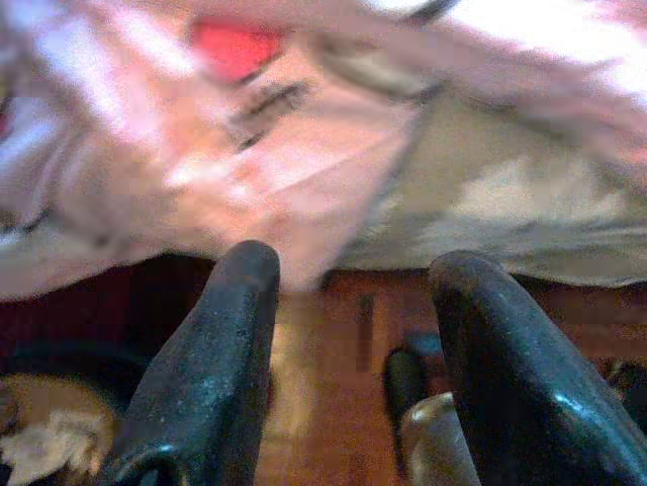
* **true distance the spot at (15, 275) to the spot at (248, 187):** 234 mm
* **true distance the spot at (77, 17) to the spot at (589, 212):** 398 mm
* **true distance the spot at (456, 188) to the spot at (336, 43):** 137 mm
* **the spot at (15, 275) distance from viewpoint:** 354 mm
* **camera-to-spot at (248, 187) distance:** 287 mm
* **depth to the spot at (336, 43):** 252 mm
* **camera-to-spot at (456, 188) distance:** 310 mm
